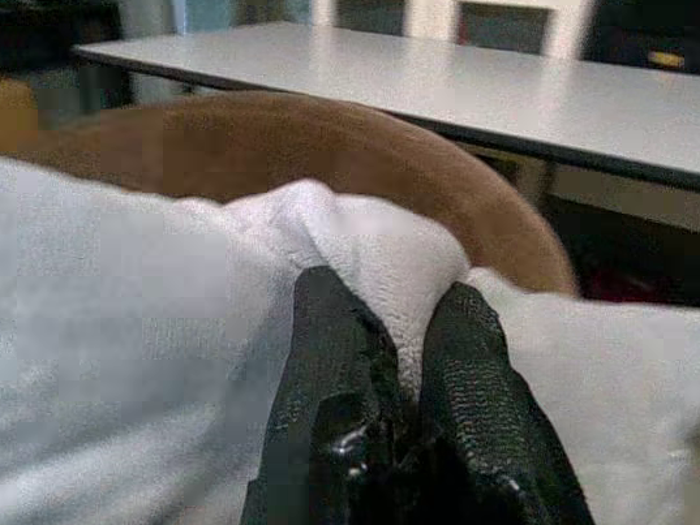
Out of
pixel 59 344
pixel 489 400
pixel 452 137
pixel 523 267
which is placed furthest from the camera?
pixel 452 137

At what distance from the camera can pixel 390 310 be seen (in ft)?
0.248

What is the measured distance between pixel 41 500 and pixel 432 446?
6.2cm

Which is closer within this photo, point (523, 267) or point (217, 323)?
point (217, 323)

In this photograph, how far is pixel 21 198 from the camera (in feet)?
0.267

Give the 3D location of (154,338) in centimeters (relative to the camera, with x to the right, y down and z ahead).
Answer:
(-3.2, 1.2, 8.7)

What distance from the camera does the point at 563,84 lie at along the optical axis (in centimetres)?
90.7

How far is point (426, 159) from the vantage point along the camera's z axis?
60.9 cm

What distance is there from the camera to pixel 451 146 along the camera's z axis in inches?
25.05

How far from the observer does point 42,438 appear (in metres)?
0.083

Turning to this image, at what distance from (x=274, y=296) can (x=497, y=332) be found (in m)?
0.043

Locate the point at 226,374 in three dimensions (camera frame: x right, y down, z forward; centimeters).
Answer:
(-2.2, 2.0, 9.3)

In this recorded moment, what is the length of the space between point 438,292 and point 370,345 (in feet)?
0.067

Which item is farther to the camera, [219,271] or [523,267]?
[523,267]

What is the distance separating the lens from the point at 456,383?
0.065 meters

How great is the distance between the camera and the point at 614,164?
0.623 meters

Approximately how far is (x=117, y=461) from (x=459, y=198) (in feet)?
1.662

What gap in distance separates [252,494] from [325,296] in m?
0.028

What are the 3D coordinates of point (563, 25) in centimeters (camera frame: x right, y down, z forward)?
(45.3, -50.3, 110.5)

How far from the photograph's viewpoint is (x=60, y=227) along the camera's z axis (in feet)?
0.264

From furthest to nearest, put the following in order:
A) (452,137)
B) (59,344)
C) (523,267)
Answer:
(452,137) → (523,267) → (59,344)

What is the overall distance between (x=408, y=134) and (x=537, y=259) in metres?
0.243

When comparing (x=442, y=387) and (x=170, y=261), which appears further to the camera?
(x=170, y=261)
